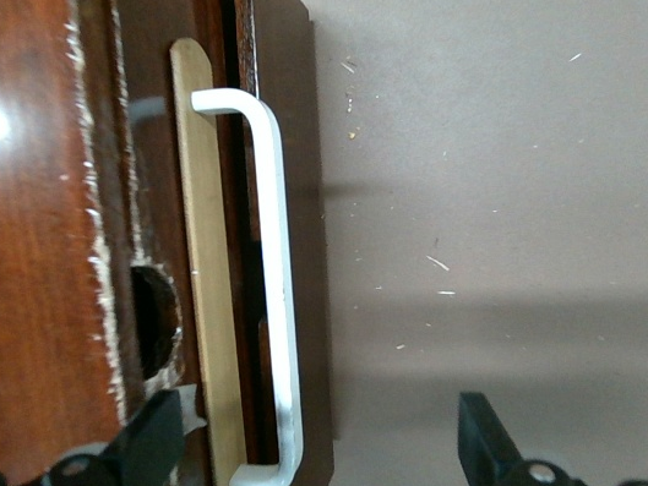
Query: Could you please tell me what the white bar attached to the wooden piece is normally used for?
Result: Pulling something open or closed
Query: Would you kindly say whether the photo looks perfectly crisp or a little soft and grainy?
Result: A little soft and grainy
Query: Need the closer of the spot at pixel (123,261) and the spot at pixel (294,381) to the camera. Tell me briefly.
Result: the spot at pixel (123,261)
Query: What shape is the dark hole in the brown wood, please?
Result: Roughly round or oval
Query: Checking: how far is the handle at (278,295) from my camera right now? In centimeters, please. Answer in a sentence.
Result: It's 18.5 centimeters away.
